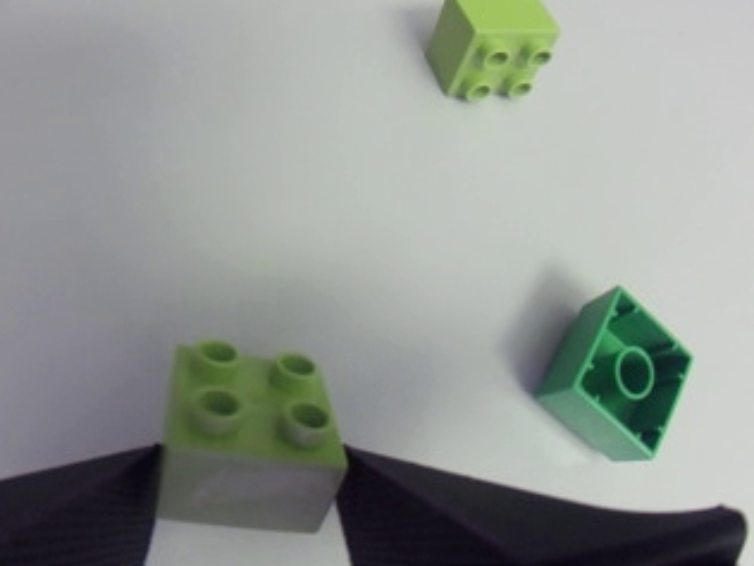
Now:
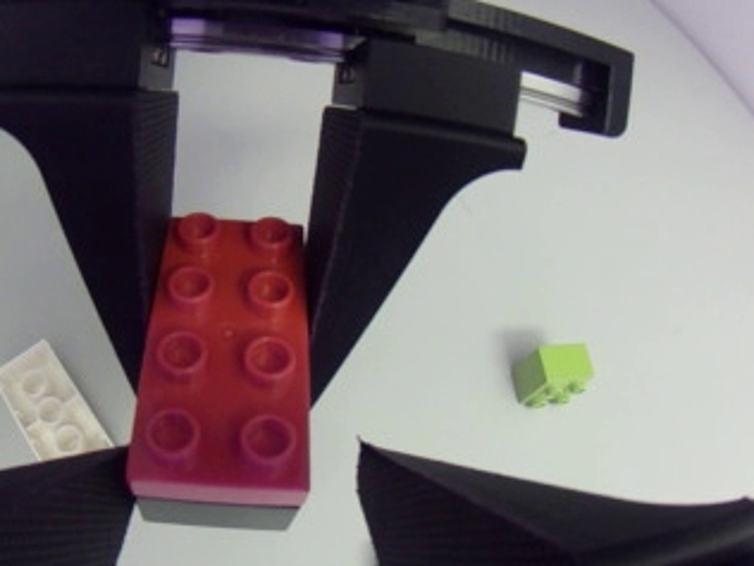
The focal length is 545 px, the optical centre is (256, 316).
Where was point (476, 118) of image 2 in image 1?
moved
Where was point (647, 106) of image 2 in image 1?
out of view
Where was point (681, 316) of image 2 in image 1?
[676, 18]
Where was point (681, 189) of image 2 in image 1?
out of view
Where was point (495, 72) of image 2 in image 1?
out of view
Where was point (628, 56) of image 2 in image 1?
out of view
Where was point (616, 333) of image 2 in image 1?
[587, 20]
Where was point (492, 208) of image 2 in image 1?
out of view
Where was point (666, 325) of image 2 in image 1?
[659, 24]
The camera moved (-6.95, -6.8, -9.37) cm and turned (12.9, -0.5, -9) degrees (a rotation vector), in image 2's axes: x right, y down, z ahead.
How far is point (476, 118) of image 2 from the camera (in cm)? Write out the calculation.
In image 1: it moved, so can't triangulate
Depth ≈ 8.6 cm
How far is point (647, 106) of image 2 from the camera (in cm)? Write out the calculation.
In image 1: out of view, so can't triangulate
Depth ≈ 40.4 cm
